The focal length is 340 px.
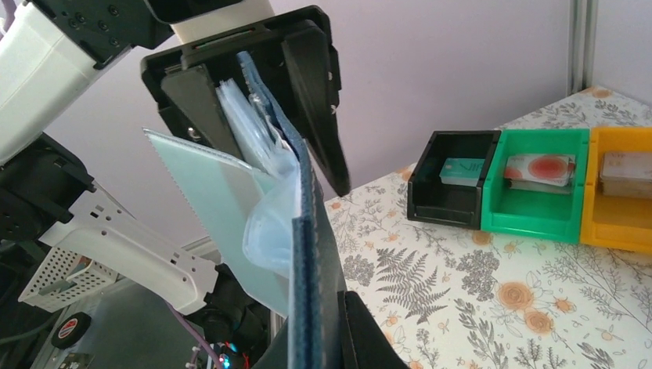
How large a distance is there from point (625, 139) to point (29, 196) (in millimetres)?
738

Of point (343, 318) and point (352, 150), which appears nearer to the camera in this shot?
point (343, 318)

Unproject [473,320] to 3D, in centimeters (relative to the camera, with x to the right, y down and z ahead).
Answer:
(19.6, 17.9, 43.9)

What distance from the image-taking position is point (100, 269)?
0.804m

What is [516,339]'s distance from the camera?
1.317ft

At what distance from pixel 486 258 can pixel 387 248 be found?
0.523 ft

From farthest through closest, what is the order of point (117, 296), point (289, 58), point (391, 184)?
1. point (117, 296)
2. point (391, 184)
3. point (289, 58)

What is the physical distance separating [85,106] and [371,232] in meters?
0.566

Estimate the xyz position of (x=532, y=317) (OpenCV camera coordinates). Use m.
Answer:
(0.258, 0.166, 0.412)

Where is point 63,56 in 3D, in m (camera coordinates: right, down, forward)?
(-0.186, -0.091, 0.238)

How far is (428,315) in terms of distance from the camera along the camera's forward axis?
1.534 ft

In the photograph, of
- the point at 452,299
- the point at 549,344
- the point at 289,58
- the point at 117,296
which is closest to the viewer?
the point at 289,58

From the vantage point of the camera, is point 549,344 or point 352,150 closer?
point 549,344

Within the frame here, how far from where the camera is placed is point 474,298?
1.504 feet

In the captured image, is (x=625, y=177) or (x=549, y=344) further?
(x=625, y=177)

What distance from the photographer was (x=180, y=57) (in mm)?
169

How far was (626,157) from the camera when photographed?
474 mm

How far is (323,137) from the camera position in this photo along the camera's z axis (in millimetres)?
143

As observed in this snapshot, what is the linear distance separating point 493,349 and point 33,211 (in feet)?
1.743

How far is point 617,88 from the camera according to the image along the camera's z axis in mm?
635

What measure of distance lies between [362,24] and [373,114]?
17.5 centimetres

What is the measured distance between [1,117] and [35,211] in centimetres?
10.5

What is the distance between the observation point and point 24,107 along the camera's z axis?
0.889 ft
